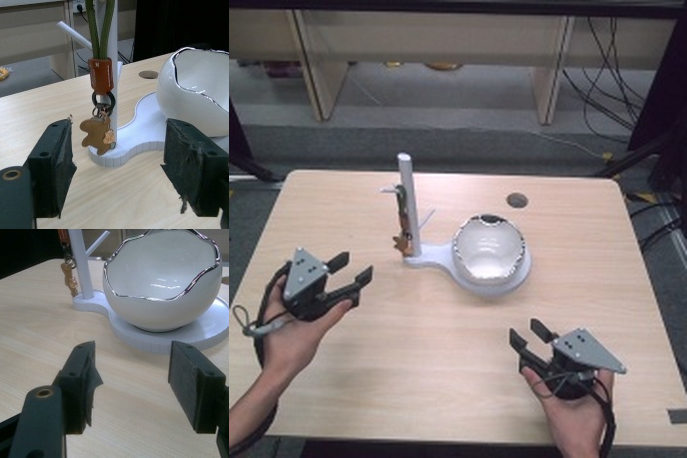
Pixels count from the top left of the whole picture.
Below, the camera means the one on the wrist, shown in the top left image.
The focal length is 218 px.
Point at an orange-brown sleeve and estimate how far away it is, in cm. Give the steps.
Position in the image: (100, 75)
Endpoints: (99, 59), (102, 93)
Apparent size = √((102 − 99)² + (93 − 59)²) = 34 px
Real size ≈ 3.4 cm
Distance = focal length × real size / apparent size = 218 × 3.4 / 34 = 21.8 cm
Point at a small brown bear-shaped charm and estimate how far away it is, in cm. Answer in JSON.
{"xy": [96, 134], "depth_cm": 24.9}
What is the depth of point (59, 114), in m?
0.380
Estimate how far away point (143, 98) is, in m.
0.389
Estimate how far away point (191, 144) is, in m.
0.081
